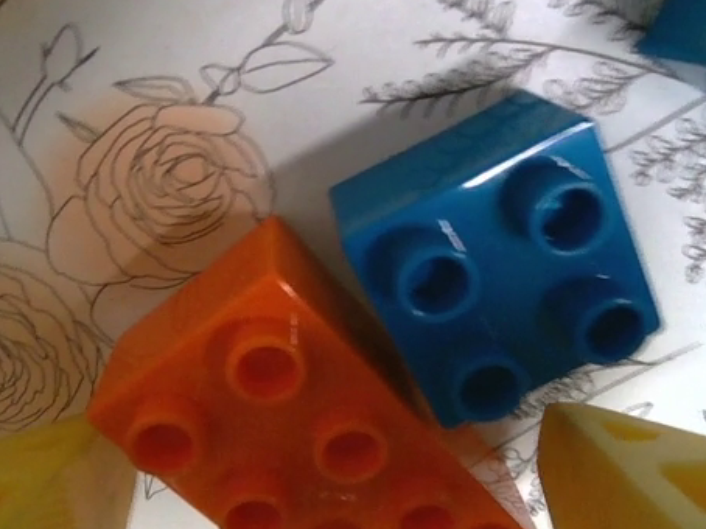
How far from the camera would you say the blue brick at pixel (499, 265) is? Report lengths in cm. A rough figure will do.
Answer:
7 centimeters
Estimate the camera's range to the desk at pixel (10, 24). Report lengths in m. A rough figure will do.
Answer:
0.08 meters
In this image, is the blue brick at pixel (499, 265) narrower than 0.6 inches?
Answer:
No
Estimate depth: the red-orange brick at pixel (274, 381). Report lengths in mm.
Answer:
72 millimeters
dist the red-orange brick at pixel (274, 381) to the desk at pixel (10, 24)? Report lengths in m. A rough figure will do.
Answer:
0.06 meters
